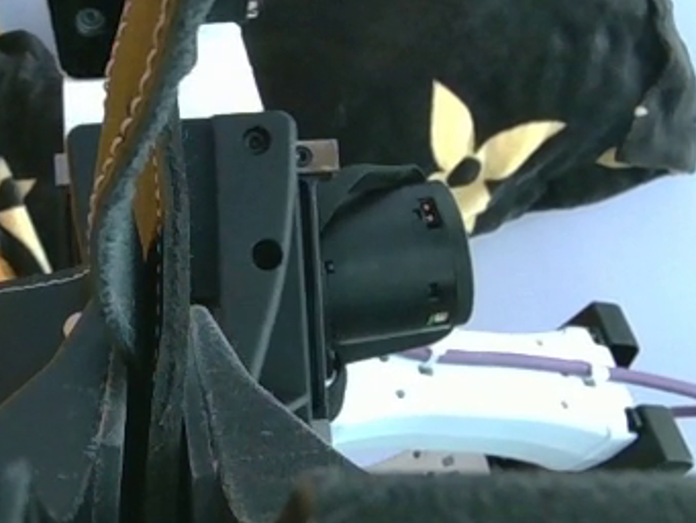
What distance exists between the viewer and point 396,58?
0.700 meters

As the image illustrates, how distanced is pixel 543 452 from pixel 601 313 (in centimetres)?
8.5

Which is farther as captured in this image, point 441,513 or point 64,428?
point 64,428

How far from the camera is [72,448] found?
8.2cm

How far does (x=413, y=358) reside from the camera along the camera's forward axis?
1.387ft

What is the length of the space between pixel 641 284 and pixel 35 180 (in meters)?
0.560

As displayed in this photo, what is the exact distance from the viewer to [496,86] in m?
0.728

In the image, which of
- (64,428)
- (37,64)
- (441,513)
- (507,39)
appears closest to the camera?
(441,513)

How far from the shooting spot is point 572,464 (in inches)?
19.10

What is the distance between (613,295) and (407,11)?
35.4 cm

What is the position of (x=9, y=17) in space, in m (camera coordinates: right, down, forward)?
(-0.380, -0.275, 0.927)

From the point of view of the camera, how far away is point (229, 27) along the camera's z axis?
0.837 feet

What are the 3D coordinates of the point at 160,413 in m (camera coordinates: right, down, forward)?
(-0.021, 0.017, 0.097)

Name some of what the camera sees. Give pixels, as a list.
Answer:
- holder (156,52)

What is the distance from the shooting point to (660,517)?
37mm

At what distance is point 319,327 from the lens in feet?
0.797

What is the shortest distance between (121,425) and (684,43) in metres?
0.772

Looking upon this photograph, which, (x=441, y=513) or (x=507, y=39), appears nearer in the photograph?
(x=441, y=513)
